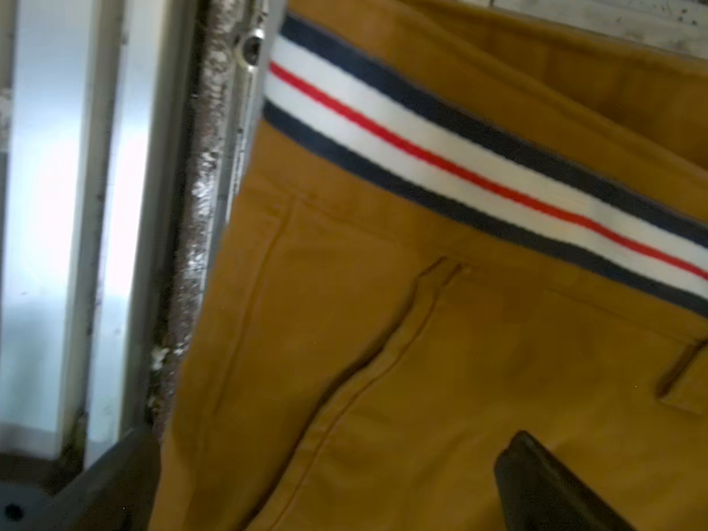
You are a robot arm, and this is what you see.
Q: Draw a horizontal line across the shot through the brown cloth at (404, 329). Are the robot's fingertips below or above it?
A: Below.
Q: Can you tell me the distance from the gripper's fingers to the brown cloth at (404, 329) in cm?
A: Roughly 3.5 centimeters.
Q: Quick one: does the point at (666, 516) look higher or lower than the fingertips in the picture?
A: Lower.
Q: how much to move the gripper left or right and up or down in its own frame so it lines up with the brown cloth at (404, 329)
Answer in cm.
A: Right: 2.1 centimeters, up: 2.6 centimeters.
